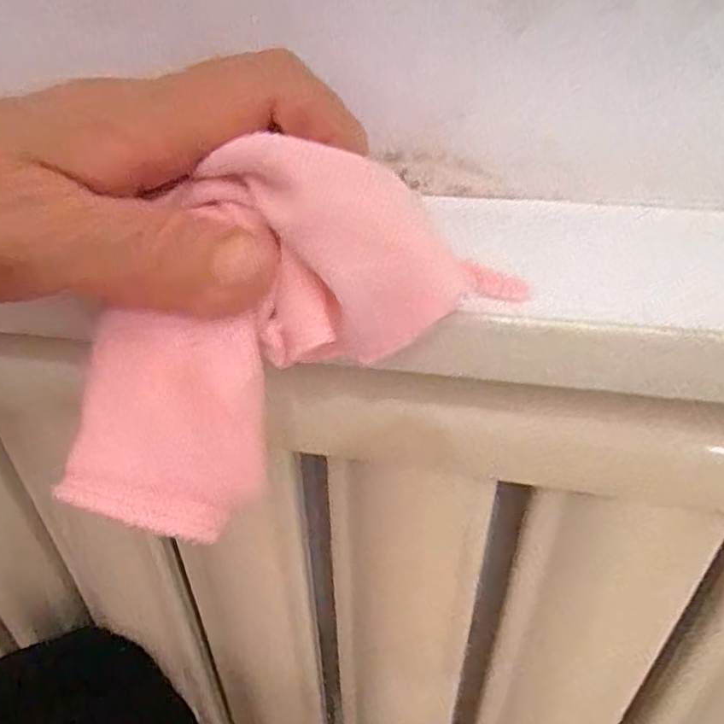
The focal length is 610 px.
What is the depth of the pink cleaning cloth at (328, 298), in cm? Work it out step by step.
Endpoints: (53, 491), (421, 203)
Real size ≈ 11.1 cm
Size in the image = √((421 − 53)² + (491 − 203)²) = 467 px
Depth = focal length × real size / size in the image = 610 × 11.1 / 467 = 14.5 cm
